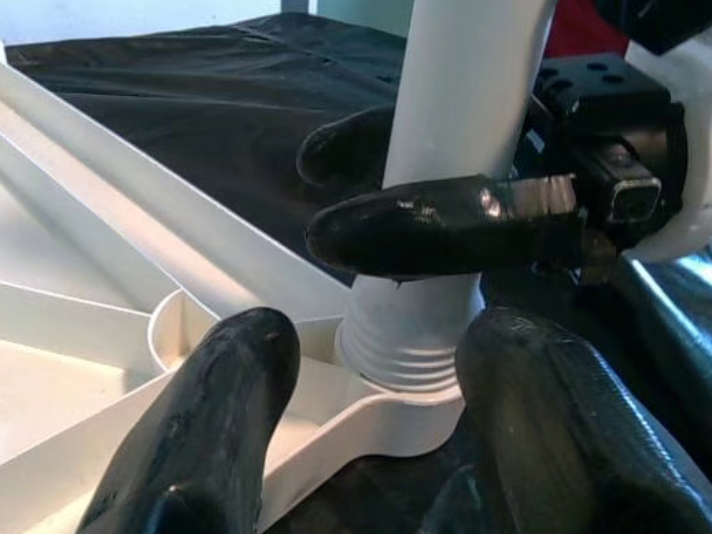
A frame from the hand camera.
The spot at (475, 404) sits 96 mm from the camera.
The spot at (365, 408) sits 169 mm from the camera.
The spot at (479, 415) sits 95 mm from the camera.
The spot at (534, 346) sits 78 mm from the camera.
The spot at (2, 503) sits 135 mm from the camera.
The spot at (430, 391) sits 175 mm from the camera.
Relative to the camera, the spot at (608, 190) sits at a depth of 127 mm.
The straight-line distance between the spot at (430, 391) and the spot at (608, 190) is 82 mm.
